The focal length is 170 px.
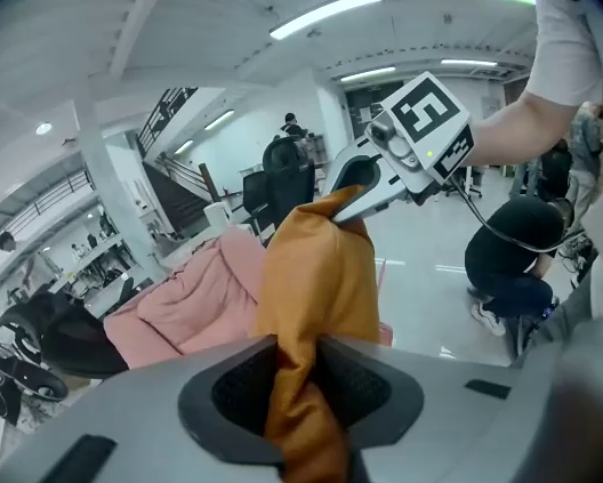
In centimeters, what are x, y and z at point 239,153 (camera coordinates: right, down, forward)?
(-167.2, -240.6, 427.7)

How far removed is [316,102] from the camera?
10.170ft

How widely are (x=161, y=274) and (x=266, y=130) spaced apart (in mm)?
3821

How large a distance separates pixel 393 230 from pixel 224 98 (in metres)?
4.375

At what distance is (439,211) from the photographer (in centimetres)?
213.9

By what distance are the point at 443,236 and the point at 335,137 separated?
318.9cm

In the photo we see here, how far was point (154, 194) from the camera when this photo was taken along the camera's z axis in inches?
121.78

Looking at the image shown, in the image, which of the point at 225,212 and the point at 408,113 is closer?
the point at 408,113

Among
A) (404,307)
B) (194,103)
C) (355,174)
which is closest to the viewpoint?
(355,174)

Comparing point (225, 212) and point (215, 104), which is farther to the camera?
point (215, 104)

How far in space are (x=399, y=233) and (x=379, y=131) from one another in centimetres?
213.5

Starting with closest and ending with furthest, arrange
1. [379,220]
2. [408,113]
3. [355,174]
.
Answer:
[408,113], [355,174], [379,220]

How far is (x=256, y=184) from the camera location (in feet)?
6.713

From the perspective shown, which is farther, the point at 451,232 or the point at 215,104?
the point at 215,104

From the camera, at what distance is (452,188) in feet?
8.177

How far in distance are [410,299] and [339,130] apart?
4.186m

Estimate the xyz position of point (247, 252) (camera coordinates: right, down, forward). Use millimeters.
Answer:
(-220, 46, 678)

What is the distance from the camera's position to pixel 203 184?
14.889 feet

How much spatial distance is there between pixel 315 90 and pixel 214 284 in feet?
13.532

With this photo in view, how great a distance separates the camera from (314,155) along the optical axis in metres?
3.728

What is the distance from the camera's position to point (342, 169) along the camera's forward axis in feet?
0.689

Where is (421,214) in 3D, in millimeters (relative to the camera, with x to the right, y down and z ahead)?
(1750, -414, 2226)

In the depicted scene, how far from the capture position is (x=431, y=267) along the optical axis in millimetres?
1368
